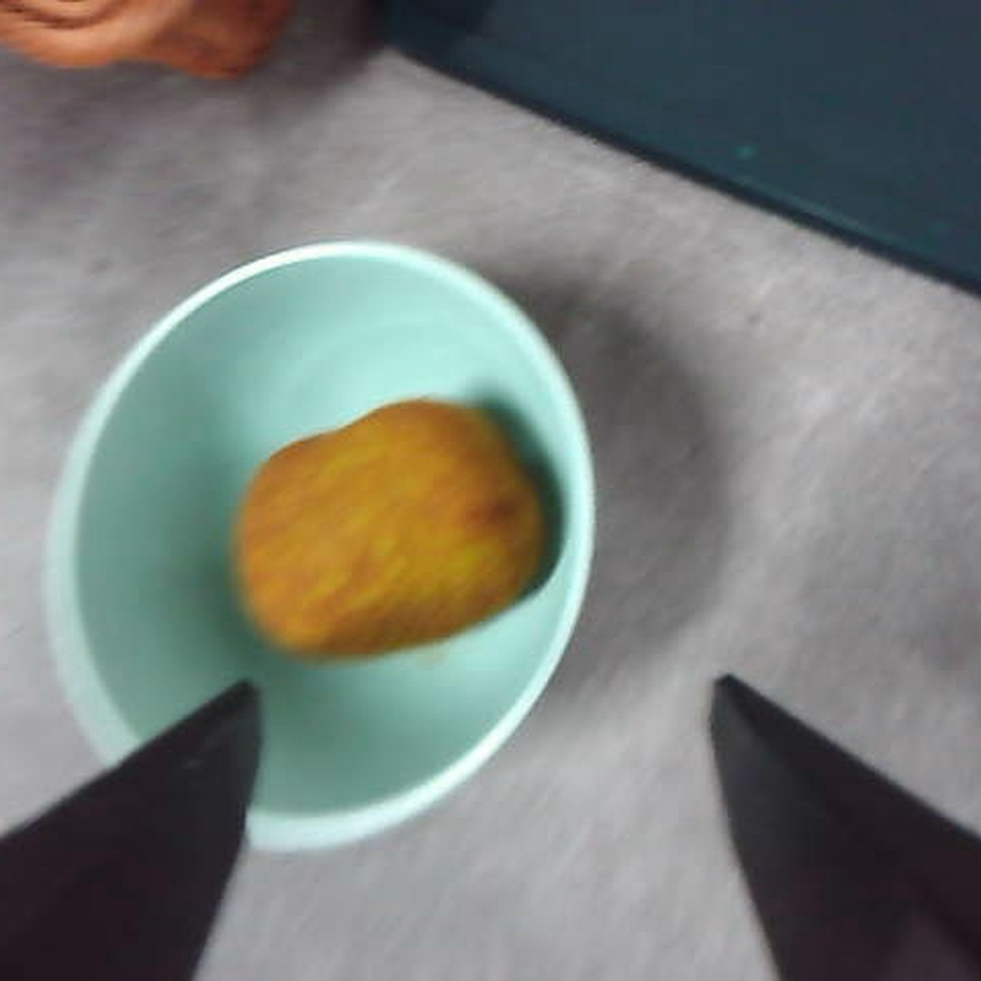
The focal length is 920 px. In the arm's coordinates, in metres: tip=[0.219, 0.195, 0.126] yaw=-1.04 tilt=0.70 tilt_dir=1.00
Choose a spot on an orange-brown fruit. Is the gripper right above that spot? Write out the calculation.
Orange-brown fruit: pixel (391, 530)
Going straight down, the gripper lands at: (638, 713)
Error right in the picture: about -0.042 m
Error up in the picture: about 0.037 m
Picture right, in the arm's axes = (cos(yaw), sin(yaw)) = (cos(-1.04), sin(-1.04)) = (0.506, -0.862)
Picture up, in the arm's axes = (-sin(yaw), cos(yaw)) = (0.862, 0.506)
Move = error right * picture right + error up * picture up = -0.042 * (0.506, -0.862) + 0.037 * (0.862, 0.506) = (0.011, 0.055) m
New position = tip + move = (0.219, 0.195) + (0.011, 0.055) = (0.230, 0.250) m
Distance to move = sqrt(0.011^2 + 0.055^2) = 0.056 m
Lined up (within 0.02 m)? 0.056 >= 0.02, so no
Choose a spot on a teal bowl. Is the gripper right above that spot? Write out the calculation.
Teal bowl: pixel (137, 471)
Going straight down, the gripper lands at: (638, 713)
Error right in the picture: about -0.106 m
Error up in the picture: about 0.054 m
Picture right, in the arm's axes = (cos(yaw), sin(yaw)) = (cos(-1.04), sin(-1.04)) = (0.506, -0.862)
Picture up, in the arm's axes = (-sin(yaw), cos(yaw)) = (0.862, 0.506)
Move = error right * picture right + error up * picture up = -0.106 * (0.506, -0.862) + 0.054 * (0.862, 0.506) = (-0.007, 0.119) m
New position = tip + move = (0.219, 0.195) + (-0.007, 0.119) = (0.212, 0.314) m
Distance to move = sqrt((-0.007)^2 + 0.119^2) = 0.119 m
Lined up (within 0.02 m)? 0.119 >= 0.02, so no
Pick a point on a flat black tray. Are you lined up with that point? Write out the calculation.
Flat black tray: pixel (793, 123)
Going straight down, the gripper lands at: (638, 713)
Error right in the picture: about 0.044 m
Error up in the picture: about 0.140 m
Picture right, in the arm's axes = (cos(yaw), sin(yaw)) = (cos(-1.04), sin(-1.04)) = (0.506, -0.862)
Picture up, in the arm's axes = (-sin(yaw), cos(yaw)) = (0.862, 0.506)
Move = error right * picture right + error up * picture up = 0.044 * (0.506, -0.862) + 0.140 * (0.862, 0.506) = (0.143, 0.033) m
New position = tip + move = (0.219, 0.195) + (0.143, 0.033) = (0.362, 0.228) m
Distance to move = sqrt(0.143^2 + 0.033^2) = 0.147 m
Lined up (within 0.02 m)? 0.147 >= 0.02, so no
